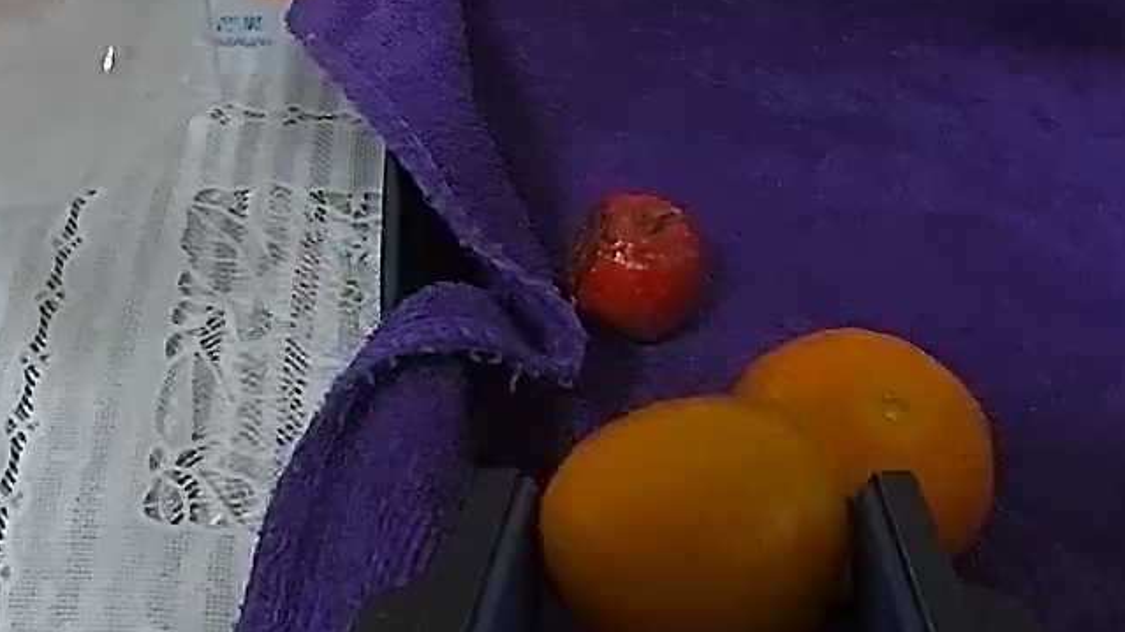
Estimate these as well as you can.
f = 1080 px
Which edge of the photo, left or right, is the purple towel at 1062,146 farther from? left
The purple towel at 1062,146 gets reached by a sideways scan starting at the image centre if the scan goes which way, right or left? right
